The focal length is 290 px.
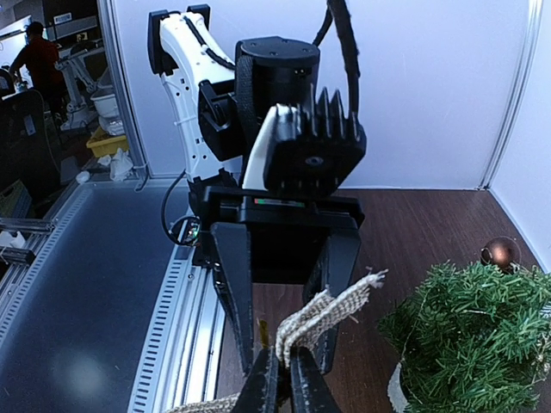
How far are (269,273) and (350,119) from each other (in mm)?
124

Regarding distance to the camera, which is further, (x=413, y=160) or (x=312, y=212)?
(x=413, y=160)

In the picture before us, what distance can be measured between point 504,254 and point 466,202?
1.650ft

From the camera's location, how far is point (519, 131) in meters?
0.593

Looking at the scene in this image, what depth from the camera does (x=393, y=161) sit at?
0.731 metres

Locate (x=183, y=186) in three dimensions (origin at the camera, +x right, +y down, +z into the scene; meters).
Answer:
(-0.250, -0.048, 0.735)

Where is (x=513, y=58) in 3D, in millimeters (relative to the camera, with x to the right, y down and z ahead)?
(607, -381, 522)

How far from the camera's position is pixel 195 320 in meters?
0.444

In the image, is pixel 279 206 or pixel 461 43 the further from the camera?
pixel 461 43

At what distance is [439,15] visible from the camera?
19.05 inches

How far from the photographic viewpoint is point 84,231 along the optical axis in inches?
23.66

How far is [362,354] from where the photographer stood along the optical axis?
394 mm

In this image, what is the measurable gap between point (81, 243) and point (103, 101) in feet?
1.551

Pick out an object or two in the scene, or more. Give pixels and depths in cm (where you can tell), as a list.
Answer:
- whitish pot (398, 388)
- shiny brown ball (499, 251): 24.5 cm

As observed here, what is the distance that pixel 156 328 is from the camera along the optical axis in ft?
1.401

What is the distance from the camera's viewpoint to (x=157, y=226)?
620 mm

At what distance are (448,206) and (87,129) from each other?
4.534ft

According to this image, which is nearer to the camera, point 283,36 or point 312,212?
point 312,212
